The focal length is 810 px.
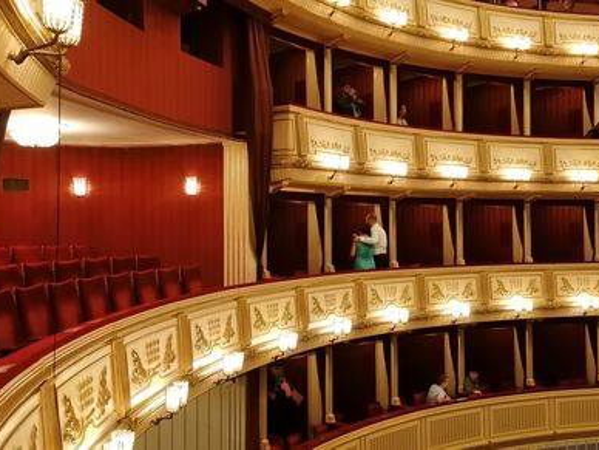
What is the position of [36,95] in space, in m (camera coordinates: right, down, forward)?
(-1.18, -0.58, 3.64)

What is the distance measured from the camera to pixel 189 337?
18.7ft

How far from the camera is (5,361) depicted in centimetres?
317

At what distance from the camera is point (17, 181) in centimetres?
823

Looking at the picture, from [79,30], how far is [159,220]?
5418mm

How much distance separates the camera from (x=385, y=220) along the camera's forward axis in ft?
38.4

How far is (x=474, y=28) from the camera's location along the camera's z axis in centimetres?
1174

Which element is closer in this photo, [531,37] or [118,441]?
[118,441]

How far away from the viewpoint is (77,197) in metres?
8.68

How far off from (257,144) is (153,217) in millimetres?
1383

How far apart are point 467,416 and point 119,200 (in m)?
5.36

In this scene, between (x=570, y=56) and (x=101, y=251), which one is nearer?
(x=101, y=251)

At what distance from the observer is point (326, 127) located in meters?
9.17

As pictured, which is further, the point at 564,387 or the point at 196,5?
the point at 564,387

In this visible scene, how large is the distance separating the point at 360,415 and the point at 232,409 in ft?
9.85

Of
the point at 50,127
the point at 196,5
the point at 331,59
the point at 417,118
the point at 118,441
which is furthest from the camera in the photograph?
the point at 417,118

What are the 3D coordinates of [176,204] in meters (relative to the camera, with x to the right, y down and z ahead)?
(-1.27, -0.21, 8.43)

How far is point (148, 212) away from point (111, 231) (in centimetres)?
44

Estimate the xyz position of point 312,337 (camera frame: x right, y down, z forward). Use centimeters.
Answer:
(14, 119, 851)

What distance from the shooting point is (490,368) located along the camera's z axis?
12.4 metres

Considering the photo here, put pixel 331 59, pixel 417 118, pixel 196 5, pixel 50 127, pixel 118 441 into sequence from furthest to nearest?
pixel 417 118
pixel 331 59
pixel 196 5
pixel 50 127
pixel 118 441

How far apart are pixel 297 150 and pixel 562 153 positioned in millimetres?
5192

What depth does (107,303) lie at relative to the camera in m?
5.69
